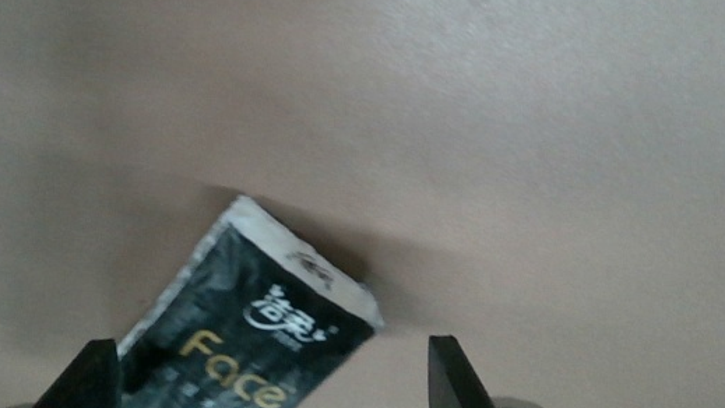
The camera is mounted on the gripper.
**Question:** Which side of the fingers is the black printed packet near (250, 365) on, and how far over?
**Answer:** 0.005 m left.

